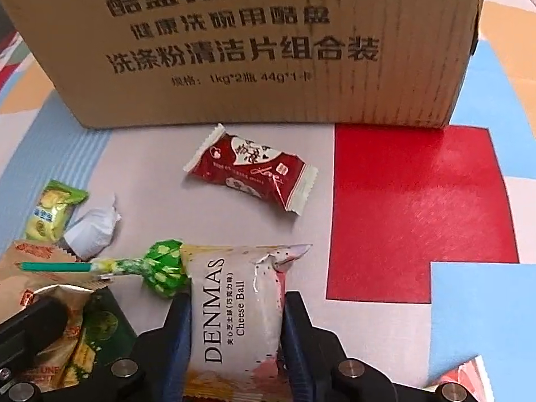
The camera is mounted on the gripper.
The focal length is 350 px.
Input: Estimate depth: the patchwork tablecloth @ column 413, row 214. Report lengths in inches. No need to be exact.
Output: 6in.
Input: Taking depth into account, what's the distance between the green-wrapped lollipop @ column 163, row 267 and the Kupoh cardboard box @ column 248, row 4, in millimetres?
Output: 113mm.
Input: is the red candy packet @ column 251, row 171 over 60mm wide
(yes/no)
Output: No.
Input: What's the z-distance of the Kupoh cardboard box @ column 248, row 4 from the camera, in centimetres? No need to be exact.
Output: 12cm.
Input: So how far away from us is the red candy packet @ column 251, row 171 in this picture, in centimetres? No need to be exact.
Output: 16cm.
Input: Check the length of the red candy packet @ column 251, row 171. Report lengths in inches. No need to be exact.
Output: 2in.
